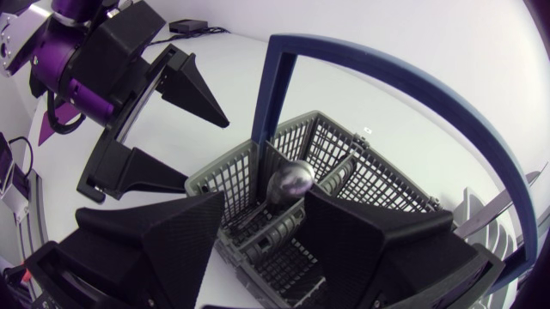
Question: Which is at a greater distance from the camera, the point at [168, 85] or the point at [125, 124]? Tell me briefly.
Answer: Looks like the point at [168, 85].

Question: Tell me the distance from the viewpoint to the spoon seen at [290, 179]. In mm, please. Tell me briefly.
Answer: Maybe 136 mm.

Question: Tell me the distance from the viewpoint to the point at [169, 62]. In mm, please. Tell me briefly.
Answer: Close to 146 mm.

Question: Report the depth value at the point at [218, 212]. In mm, please. Tell me briefly.
Answer: Estimated at 103 mm.

Question: Depth to the point at [131, 20], please. In mm, please. Tell me briefly.
Answer: Depth: 69 mm.

Question: What's the range from the camera to the point at [251, 192]? In mm, please. Tell me briefly.
Answer: Roughly 202 mm from the viewpoint.

Question: Estimate the distance between the camera and the point at [193, 122]. In mm, please. Tell me briefly.
Answer: Close to 349 mm.

